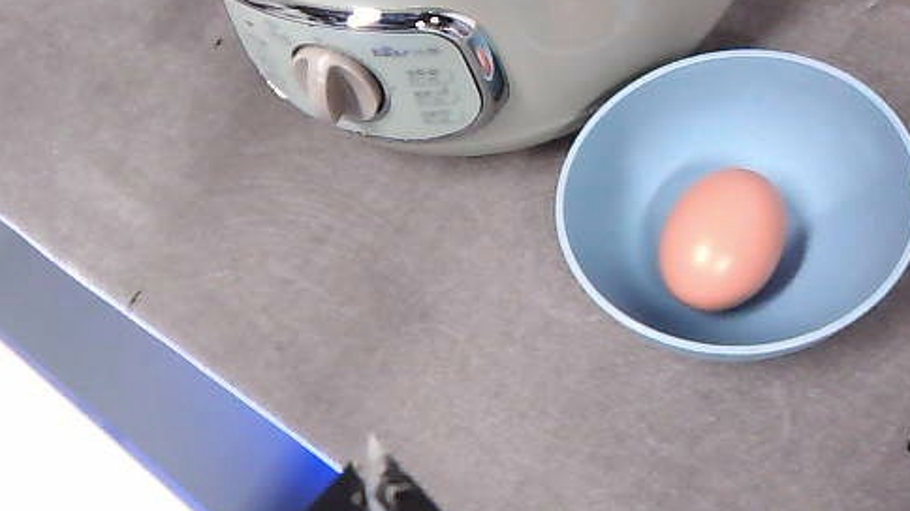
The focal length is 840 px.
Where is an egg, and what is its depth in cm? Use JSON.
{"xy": [722, 239], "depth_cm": 31.5}
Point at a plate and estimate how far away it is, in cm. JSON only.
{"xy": [604, 275], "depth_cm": 33.3}
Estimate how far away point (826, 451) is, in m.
0.313
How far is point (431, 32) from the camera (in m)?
0.300
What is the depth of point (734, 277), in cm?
31.6
